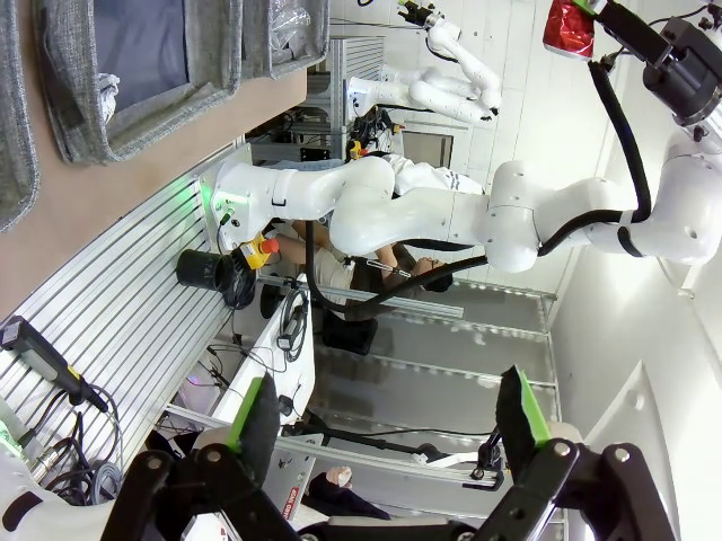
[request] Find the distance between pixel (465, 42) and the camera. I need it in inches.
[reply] approximately 112.6 in
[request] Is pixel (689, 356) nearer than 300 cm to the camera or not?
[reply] yes
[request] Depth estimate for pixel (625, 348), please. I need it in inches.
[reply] approximately 89.7 in
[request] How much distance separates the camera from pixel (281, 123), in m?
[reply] approximately 2.334 m
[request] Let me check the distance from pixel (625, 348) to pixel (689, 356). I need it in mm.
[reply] approximately 724 mm
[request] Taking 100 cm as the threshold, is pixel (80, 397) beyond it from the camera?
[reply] no
